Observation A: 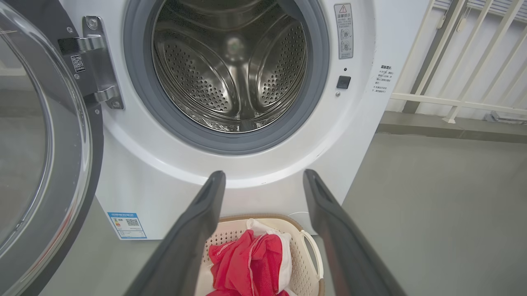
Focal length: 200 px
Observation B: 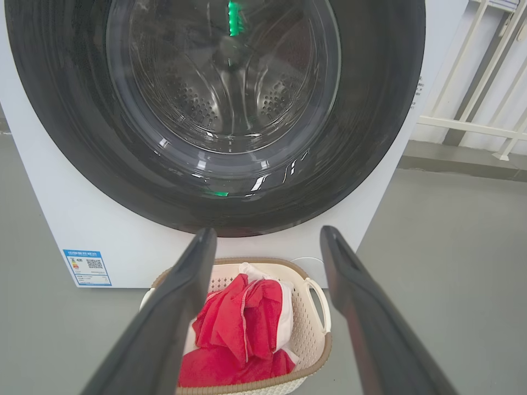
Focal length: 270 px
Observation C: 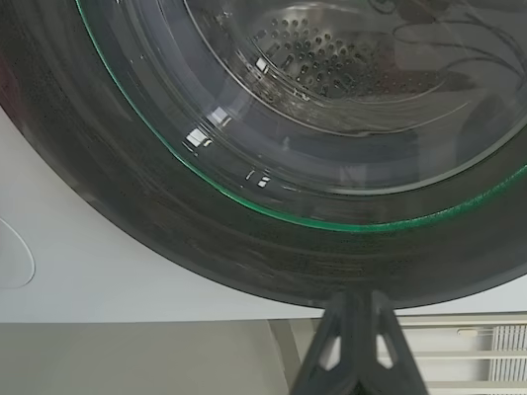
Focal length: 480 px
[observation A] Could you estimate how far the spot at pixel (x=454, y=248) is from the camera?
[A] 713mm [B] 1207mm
A
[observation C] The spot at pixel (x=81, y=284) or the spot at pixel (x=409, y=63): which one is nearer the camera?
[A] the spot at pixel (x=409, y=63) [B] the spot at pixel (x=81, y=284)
A
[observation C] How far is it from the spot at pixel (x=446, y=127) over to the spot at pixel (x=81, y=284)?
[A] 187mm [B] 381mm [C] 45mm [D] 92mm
B
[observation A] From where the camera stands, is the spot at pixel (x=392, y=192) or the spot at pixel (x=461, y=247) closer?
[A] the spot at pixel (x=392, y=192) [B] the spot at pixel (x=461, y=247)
B
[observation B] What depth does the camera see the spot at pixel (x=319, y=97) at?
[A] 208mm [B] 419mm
B
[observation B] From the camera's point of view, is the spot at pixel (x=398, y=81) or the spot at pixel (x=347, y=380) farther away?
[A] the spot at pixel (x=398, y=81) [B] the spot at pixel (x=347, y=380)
B
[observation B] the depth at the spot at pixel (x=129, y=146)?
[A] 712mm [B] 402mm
B
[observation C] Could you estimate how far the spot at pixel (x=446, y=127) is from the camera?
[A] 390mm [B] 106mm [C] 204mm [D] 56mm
A
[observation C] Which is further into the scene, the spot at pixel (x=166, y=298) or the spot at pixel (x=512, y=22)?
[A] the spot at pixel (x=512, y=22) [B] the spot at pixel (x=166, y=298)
B
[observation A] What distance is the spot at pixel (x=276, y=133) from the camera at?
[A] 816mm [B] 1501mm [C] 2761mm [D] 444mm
D
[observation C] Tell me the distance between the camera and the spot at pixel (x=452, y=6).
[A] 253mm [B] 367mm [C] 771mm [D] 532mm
B
